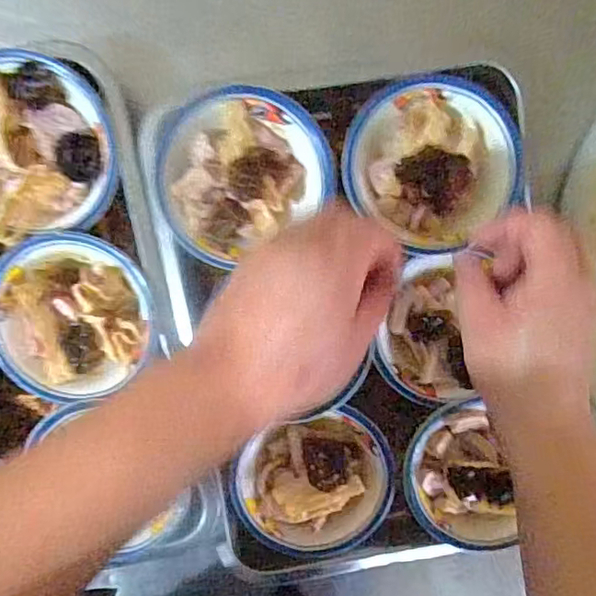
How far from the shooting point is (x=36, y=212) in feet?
1.42

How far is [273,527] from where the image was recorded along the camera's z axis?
17.98 inches

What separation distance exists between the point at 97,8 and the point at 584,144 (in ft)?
1.31

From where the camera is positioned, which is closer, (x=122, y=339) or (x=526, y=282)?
(x=526, y=282)

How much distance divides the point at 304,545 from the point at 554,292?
0.954 ft

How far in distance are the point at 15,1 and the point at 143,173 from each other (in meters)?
0.17

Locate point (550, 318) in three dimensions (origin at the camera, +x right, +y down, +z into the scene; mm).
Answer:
(136, 11, 305)

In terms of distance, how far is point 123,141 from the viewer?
1.409 ft

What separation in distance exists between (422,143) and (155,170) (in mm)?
193

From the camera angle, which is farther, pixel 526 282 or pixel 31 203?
pixel 31 203

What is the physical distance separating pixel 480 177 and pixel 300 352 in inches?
9.34

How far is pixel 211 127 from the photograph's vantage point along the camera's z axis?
0.43 metres

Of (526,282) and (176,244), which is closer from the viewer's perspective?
(526,282)

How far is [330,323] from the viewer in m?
0.28

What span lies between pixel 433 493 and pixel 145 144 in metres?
0.35

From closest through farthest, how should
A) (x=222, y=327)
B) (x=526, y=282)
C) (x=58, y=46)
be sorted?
1. (x=222, y=327)
2. (x=526, y=282)
3. (x=58, y=46)

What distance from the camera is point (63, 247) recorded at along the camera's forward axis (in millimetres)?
443

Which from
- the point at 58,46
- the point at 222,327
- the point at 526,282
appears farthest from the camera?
the point at 58,46

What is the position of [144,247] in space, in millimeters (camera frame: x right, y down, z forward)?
(-112, -36, 434)

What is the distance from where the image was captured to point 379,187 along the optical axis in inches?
17.31

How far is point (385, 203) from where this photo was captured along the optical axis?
440mm

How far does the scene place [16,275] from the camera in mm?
439

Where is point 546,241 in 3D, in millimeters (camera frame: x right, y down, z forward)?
(136, -31, 312)
